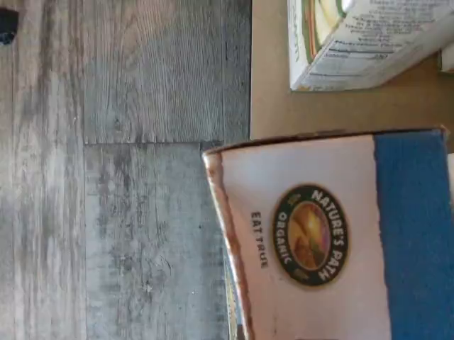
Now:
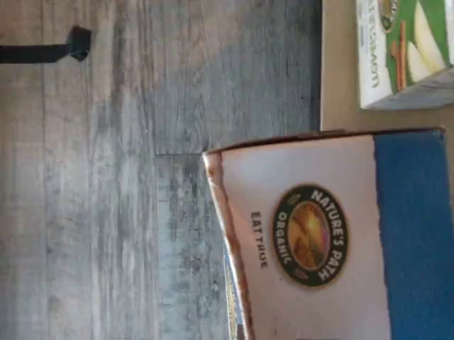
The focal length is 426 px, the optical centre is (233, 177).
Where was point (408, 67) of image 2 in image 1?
[316, 29]
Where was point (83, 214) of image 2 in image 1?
[5, 210]
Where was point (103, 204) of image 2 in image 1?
[27, 198]
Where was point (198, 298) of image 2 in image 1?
[130, 300]
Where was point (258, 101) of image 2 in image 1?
[196, 87]
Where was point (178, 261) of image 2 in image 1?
[108, 260]
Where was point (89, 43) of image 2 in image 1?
[16, 25]
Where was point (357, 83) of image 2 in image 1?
[288, 62]
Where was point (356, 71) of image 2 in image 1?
[287, 49]
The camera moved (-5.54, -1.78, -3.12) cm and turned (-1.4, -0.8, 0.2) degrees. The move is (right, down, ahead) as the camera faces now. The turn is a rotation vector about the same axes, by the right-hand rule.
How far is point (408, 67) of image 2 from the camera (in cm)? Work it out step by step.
Same point in image 1: (316, 29)
Lens distortion: small
Corrected for the turn = (316, 29) rotated by (1.4, 0.8, -0.2) degrees = (322, 16)
Disparity in x = 322 - 408 = -86 px
Pixels from centre = 322 - 233 = 89 px
Depth = (focal length * move right - pixels from centre * move ahead) / disparity = (426 * (-5.54) - 89 * (-3.12)) / (-86) = (-2360.04 - (-277.68)) / (-86) = -2082.36 / (-86) = 24.2 cm
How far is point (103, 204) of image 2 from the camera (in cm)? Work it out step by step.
Same point in image 1: (27, 198)
Lens distortion: small
Corrected for the turn = (27, 198) rotated by (1.4, 0.8, -0.2) degrees = (35, 188)
Disparity in x = 35 - 103 = -68 px
Pixels from centre = 35 - 233 = -198 px
Depth = (focal length * move right - pixels from centre * move ahead) / disparity = (426 * (-5.54) - (-198) * (-3.12)) / (-68) = (-2360.04 - 617.76) / (-68) = -2977.8 / (-68) = 43.8 cm
